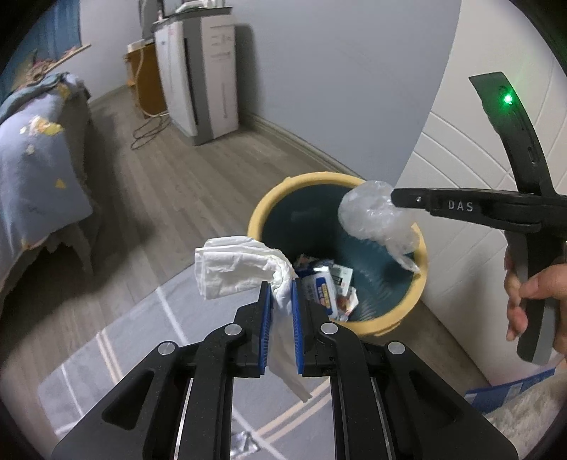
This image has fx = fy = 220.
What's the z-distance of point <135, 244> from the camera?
Looks like 55.1 cm.
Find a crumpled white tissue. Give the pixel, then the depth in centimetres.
<234, 265>, 12.7 cm
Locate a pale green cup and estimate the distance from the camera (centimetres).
I don't see a pale green cup.
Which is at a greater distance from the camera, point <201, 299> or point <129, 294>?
Point <129, 294> is more distant.
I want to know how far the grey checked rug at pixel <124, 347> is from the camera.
20.2 cm.
